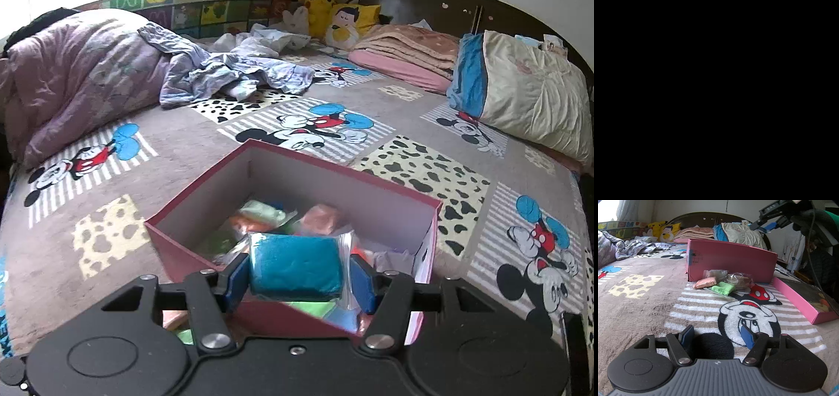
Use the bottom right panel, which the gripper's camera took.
How far is the green packet near (x=723, y=289) away from the orange packet near (x=705, y=282)? (in m)
=> 0.042 m
How far is the pink box lid near (x=798, y=296) away from the surface at (x=648, y=251)? (in m)
=> 0.842 m
How far is the surface at (x=721, y=243) away from the surface at (x=731, y=264)? (in m)
=> 0.062 m
How far is the surface at (x=738, y=351) away from the surface at (x=716, y=347)? (in m)
=> 0.029 m
How far is the surface at (x=698, y=235) away from the surface at (x=718, y=218)? (in m)
=> 0.594 m
What depth would a depth sensor at the camera report for the surface at (x=731, y=264)? (in m)
=> 0.284 m
Depth estimate for the pink box lid near (x=798, y=296), please. (in m)
=> 0.228 m
Identify the one closer to the camera: the surface at (x=698, y=235) or the orange packet near (x=705, y=282).
=> The orange packet near (x=705, y=282)
